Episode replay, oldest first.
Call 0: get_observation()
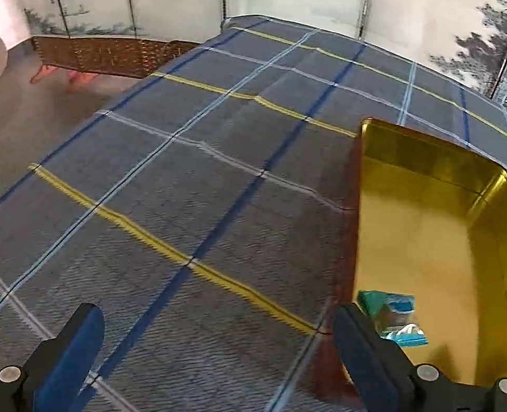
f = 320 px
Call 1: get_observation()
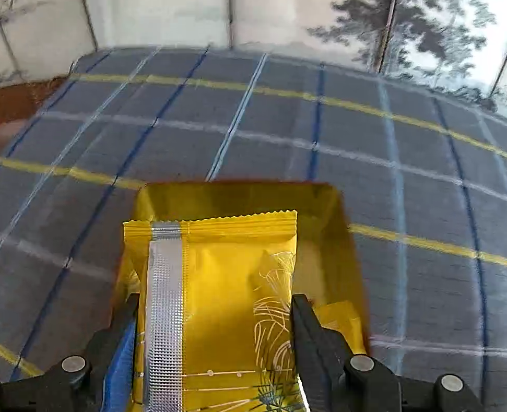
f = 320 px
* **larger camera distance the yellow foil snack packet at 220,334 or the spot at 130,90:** the spot at 130,90
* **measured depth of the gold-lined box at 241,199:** 287 mm
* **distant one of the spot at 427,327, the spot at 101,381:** the spot at 427,327
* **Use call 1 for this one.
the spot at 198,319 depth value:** 98 mm
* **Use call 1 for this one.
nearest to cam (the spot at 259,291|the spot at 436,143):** the spot at 259,291
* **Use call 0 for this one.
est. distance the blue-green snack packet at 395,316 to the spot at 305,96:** 290 mm
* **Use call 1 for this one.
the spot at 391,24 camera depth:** 788 mm
